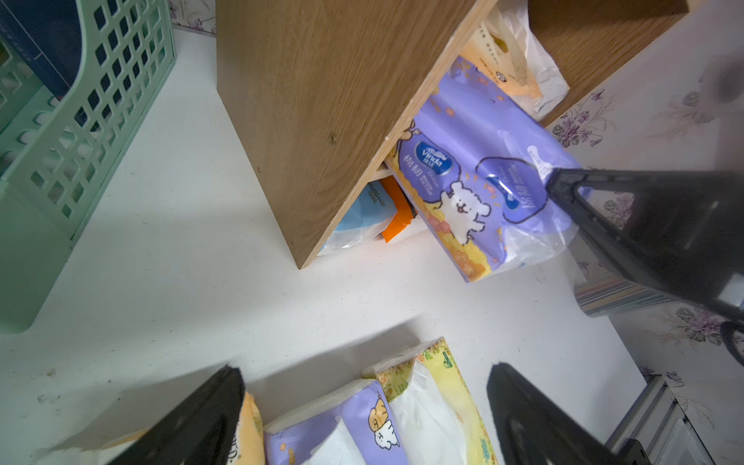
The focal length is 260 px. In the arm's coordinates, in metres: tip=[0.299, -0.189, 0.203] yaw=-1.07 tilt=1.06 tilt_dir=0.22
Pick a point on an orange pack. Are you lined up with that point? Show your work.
Orange pack: at (402, 217)
Where the gripper would land, going straight down: (277, 385)
Error right in the picture ≈ 0.103 m
Error up in the picture ≈ 0.161 m
Picture right, in the arm's axes = (cos(yaw), sin(yaw)) = (cos(-1.07), sin(-1.07)) = (0.480, -0.877)
Picture up, in the arm's axes = (-sin(yaw), cos(yaw)) = (0.877, 0.480)
Move = error right · picture right + error up · picture up = 0.103 · (0.480, -0.877) + 0.161 · (0.877, 0.480) = (0.191, -0.013) m
New position = tip + move = (0.299, -0.189) + (0.191, -0.013) = (0.490, -0.202) m
Length of the move = √(0.191² + (-0.013)²) = 0.191 m
Lined up (within 0.02 m)? 0.191 ≥ 0.02, so no
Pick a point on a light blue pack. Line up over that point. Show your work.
Light blue pack: at (365, 209)
Where the gripper would land, going straight down: (277, 385)
Error right in the picture ≈ 0.059 m
Error up in the picture ≈ 0.164 m
Picture right, in the arm's axes = (cos(yaw), sin(yaw)) = (cos(-1.07), sin(-1.07)) = (0.480, -0.877)
Picture up, in the arm's axes = (-sin(yaw), cos(yaw)) = (0.877, 0.480)
Move = error right · picture right + error up · picture up = 0.059 · (0.480, -0.877) + 0.164 · (0.877, 0.480) = (0.172, 0.027) m
New position = tip + move = (0.299, -0.189) + (0.172, 0.027) = (0.471, -0.162) m
Length of the move = √(0.172² + 0.027²) = 0.174 m
Lined up already (within 0.02 m)? 0.174 ≥ 0.02, so no
